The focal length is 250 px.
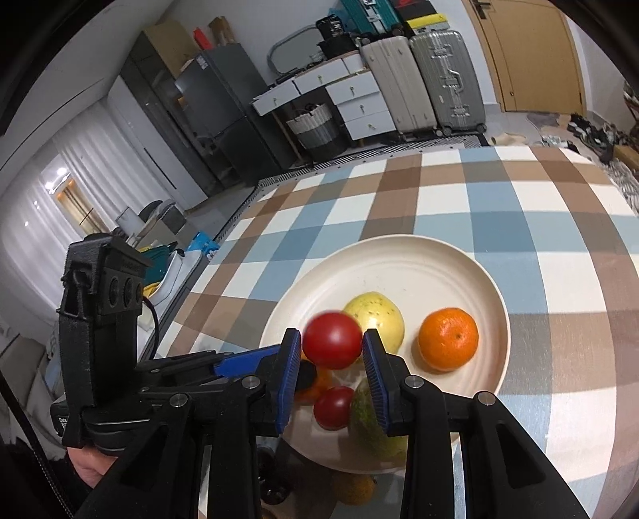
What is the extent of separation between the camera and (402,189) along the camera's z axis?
0.317 m

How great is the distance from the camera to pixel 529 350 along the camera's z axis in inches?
5.00

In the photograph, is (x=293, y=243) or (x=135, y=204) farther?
(x=135, y=204)

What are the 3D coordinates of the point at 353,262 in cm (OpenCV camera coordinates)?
(2.1, -1.4, 23.9)

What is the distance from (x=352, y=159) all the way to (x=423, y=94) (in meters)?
0.704

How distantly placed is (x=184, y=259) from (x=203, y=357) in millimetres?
787

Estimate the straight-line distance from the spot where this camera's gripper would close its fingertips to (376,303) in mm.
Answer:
43

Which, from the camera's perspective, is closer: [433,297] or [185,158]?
[433,297]

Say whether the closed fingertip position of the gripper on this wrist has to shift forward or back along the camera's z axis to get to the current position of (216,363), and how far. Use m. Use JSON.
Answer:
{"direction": "forward", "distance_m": 0.034}

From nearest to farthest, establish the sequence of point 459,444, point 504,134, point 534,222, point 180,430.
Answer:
point 180,430 < point 459,444 < point 534,222 < point 504,134

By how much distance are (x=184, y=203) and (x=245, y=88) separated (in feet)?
6.611

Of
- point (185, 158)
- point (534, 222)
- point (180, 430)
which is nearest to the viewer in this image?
point (180, 430)

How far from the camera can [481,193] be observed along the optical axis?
0.246 metres

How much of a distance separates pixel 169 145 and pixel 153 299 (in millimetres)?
2604

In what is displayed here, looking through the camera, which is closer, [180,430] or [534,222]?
[180,430]

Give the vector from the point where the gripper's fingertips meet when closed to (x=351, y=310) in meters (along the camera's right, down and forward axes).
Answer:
(0.012, -0.015, 0.031)

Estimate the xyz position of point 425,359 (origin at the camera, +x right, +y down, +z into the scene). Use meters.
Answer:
(0.060, 0.053, 0.143)

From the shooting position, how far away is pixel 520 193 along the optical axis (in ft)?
0.713

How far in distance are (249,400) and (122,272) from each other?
121 millimetres

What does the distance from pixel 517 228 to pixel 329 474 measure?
10.88 inches

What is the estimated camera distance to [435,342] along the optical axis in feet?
0.448

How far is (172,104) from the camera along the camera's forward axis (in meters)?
1.673

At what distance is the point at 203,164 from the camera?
234.2 centimetres

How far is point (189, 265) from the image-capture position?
744 mm

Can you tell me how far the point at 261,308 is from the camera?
281 millimetres

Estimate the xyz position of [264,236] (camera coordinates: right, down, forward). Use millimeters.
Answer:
(-112, -68, 399)

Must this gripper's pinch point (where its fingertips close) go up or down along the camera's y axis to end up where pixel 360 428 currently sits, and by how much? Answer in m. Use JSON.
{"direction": "down", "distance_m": 0.046}
